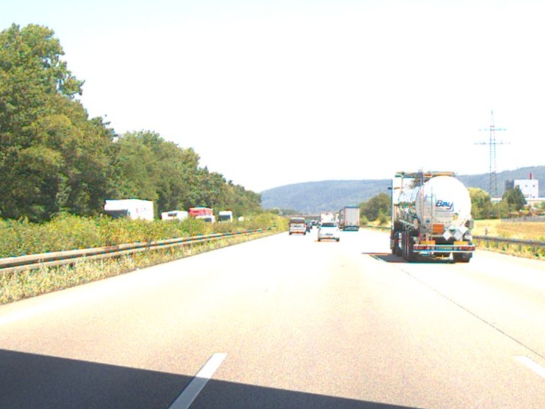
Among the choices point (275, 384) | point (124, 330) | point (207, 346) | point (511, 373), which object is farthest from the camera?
point (124, 330)

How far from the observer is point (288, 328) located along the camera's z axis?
54.4ft

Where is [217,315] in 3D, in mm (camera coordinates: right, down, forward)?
(-877, 1691, 18710)

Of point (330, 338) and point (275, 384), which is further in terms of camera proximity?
point (330, 338)

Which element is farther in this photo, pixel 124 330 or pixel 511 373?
pixel 124 330

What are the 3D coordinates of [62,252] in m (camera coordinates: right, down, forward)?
(-4.92, 1.09, 27.85)

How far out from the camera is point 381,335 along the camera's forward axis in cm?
1542

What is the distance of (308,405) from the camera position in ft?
31.9

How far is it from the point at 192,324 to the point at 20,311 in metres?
3.61

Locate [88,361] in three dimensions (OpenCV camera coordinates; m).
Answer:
(-1.97, 1.61, 12.67)

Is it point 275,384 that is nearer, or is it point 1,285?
point 275,384

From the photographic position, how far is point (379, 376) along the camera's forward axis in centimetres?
1148

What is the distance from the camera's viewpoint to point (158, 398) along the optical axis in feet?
32.5

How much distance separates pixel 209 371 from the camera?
11.8 m

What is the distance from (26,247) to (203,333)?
10.6 meters

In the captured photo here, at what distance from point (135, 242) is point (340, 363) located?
86.7 feet

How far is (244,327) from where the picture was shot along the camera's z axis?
650 inches

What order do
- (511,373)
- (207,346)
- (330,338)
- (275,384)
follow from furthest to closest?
(330,338), (207,346), (511,373), (275,384)

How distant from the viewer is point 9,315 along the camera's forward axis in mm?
18366

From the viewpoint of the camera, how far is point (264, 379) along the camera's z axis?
11.2 m

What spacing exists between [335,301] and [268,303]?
128 centimetres

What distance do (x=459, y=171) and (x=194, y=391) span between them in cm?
3531

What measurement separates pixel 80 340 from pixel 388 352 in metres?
3.98
